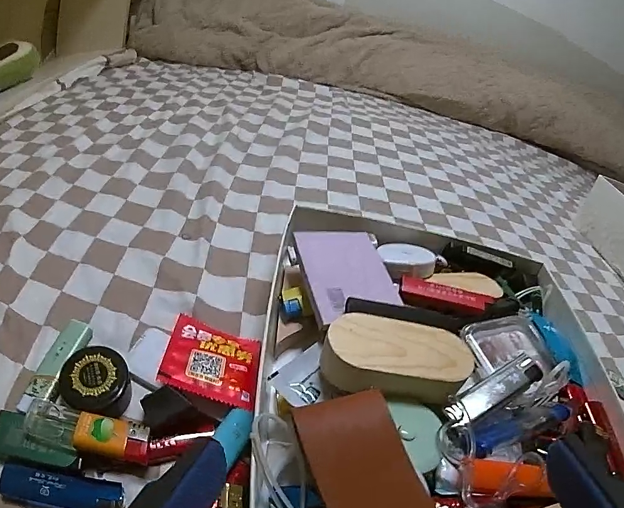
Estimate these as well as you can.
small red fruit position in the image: Not in the image.
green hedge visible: Nope.
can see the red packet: Yep.
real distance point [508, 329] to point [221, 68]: 91.7 cm.
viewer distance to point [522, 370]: 21.8 cm.
